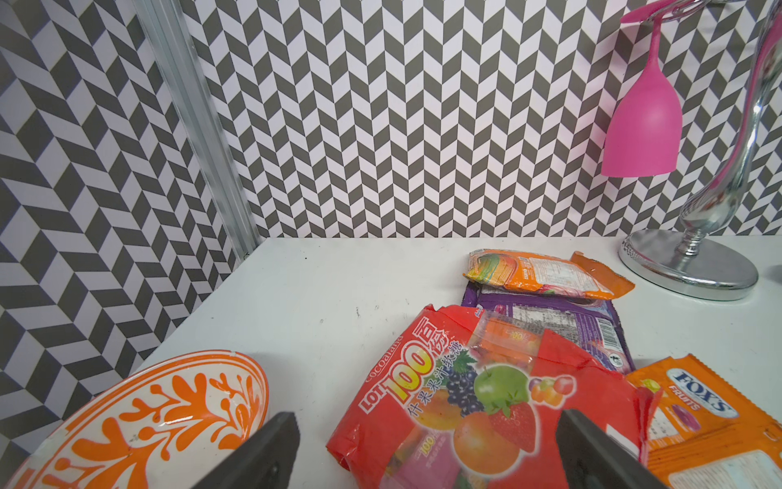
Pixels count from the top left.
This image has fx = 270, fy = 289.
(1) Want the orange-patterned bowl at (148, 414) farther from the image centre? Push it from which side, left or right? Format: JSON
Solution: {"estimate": "right"}
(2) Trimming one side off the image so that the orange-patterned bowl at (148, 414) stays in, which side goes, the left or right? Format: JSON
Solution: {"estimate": "right"}
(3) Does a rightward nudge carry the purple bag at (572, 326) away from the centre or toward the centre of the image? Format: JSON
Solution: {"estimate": "away from the centre"}
